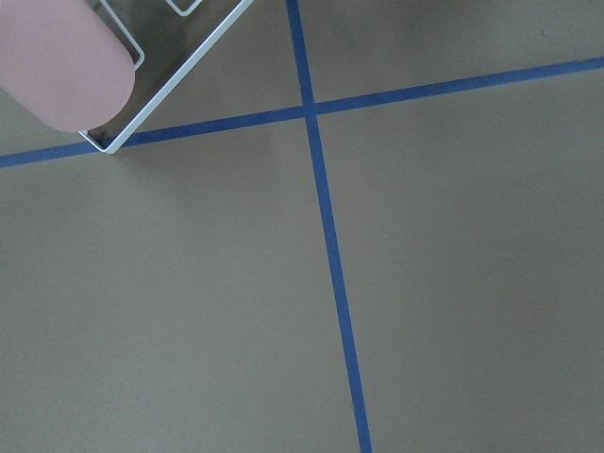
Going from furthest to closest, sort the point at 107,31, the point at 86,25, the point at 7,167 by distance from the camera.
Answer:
the point at 7,167 > the point at 107,31 > the point at 86,25

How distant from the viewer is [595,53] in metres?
0.372

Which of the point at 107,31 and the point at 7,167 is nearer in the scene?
the point at 107,31

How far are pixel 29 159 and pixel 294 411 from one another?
0.311m

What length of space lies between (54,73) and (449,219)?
30.9 centimetres

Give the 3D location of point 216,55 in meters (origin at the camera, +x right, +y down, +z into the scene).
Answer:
(-0.072, -0.147, 0.370)

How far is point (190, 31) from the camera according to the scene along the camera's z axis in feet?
1.207

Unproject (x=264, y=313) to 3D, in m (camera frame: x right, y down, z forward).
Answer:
(-0.032, 0.072, 0.374)

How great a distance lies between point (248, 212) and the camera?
14.67 inches

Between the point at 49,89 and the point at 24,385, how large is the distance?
0.841ft

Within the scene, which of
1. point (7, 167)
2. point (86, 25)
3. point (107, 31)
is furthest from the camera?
point (7, 167)

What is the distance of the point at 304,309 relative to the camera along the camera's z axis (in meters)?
0.374

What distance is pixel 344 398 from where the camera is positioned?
0.375m

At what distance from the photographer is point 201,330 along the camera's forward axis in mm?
374

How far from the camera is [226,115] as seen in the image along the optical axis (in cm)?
37.1

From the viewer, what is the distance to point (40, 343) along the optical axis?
14.68 inches

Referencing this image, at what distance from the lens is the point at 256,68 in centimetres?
37.1

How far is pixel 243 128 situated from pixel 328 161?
78 millimetres

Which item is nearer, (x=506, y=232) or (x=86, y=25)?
(x=86, y=25)

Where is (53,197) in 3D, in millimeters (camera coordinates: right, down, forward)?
(-211, -27, 371)

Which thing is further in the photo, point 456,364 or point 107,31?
point 456,364

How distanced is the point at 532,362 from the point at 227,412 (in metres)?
0.264

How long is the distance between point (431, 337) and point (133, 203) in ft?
0.912
